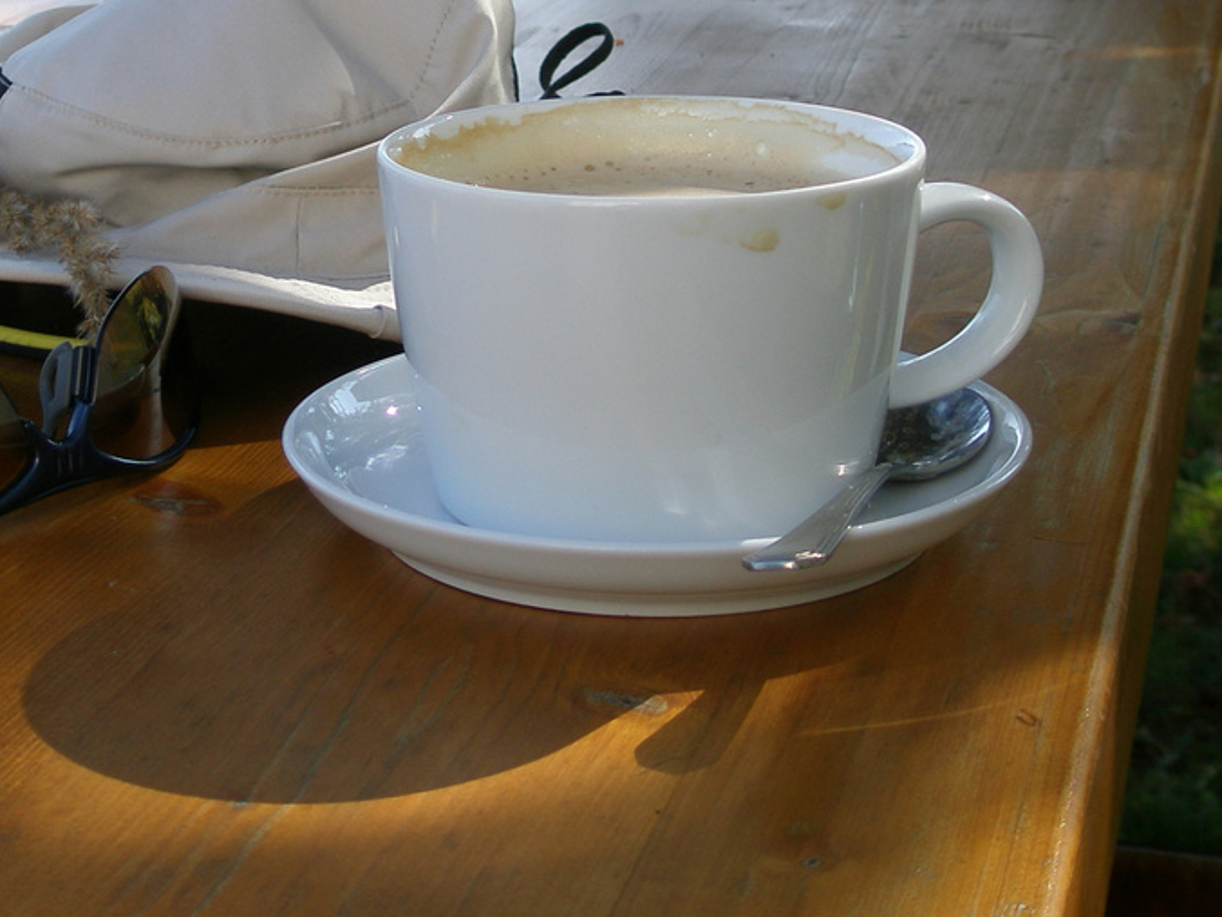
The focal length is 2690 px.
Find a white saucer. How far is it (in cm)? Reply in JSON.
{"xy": [599, 576], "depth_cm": 53.3}
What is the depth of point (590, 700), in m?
0.52
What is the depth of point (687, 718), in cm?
51.2
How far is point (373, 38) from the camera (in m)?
0.72
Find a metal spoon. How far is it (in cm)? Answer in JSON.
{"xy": [897, 458], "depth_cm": 57.4}
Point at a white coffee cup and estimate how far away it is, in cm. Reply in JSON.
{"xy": [673, 308], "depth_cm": 52.8}
